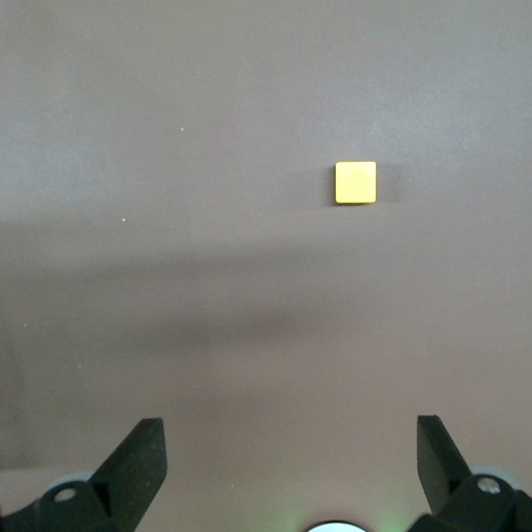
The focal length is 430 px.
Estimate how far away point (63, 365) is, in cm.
65.4
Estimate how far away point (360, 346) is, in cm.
62.7
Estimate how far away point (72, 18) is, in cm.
55.5
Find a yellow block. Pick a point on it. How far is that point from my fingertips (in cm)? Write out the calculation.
Where the fingertips would meet: at (291, 423), depth ≈ 16.4 cm
Yellow block: at (355, 174), depth ≈ 56.2 cm
Forward = object depth - fingertip depth = 56.2 - 16.4 = 39.8 cm
Right of the fingertips ≈ 5.7 cm
Down from the fingertips ≈ -18.2 cm
Straight-line distance = sqrt(forward^2 + right^2 + down^2) = sqrt(39.8^2 + 5.7^2 + (-18.2)^2) = 44.1 cm
